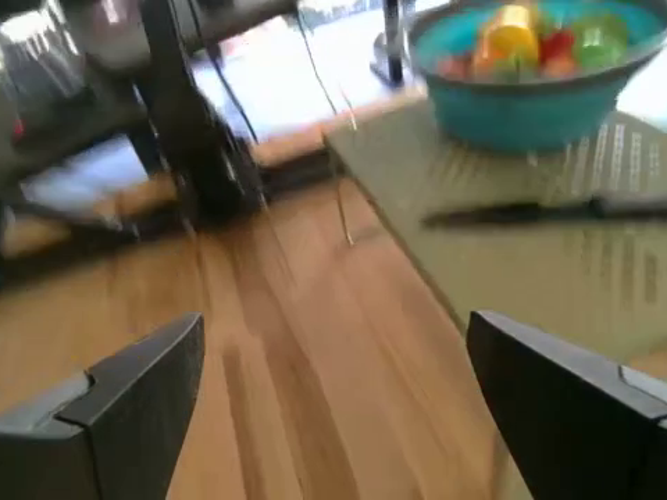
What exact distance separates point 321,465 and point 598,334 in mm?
232

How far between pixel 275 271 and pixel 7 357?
1.105 feet

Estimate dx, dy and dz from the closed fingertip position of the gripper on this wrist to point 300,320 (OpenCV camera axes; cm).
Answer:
(-3.8, 5.6, 37.0)

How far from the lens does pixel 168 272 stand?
57.1 cm

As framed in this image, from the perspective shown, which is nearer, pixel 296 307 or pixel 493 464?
pixel 493 464

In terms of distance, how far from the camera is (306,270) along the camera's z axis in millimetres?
534

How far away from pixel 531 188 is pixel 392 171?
4.26 inches

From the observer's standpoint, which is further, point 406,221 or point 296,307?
point 296,307

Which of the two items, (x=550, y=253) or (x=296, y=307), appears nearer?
(x=550, y=253)

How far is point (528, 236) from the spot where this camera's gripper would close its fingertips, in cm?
23.8

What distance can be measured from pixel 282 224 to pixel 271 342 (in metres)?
0.19

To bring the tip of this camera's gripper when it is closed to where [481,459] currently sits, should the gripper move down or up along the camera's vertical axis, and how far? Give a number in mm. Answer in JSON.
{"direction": "down", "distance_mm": 143}

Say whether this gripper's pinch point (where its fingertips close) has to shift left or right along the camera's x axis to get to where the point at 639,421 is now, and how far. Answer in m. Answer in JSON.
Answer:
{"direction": "right", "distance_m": 0.038}

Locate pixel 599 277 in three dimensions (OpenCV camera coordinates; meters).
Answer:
(0.157, 0.016, 0.277)

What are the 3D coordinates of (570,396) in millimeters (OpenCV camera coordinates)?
(38, 24, 75)

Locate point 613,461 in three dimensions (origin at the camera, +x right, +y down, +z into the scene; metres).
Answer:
(0.040, 0.031, 0.067)

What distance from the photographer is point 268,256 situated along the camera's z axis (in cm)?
56.1

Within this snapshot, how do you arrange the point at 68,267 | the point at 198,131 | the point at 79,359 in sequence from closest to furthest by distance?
the point at 79,359 → the point at 198,131 → the point at 68,267

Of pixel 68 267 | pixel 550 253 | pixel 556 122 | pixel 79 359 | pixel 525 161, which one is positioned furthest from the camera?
pixel 68 267

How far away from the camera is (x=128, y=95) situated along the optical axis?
33.64 inches

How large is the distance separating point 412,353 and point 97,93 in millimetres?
821

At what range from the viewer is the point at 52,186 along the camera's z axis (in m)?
0.76

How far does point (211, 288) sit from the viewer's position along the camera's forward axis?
537mm

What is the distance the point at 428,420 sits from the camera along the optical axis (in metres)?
0.38

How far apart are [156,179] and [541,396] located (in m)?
0.76

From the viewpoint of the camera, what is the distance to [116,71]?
79.3 cm

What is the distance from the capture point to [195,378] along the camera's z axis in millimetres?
96
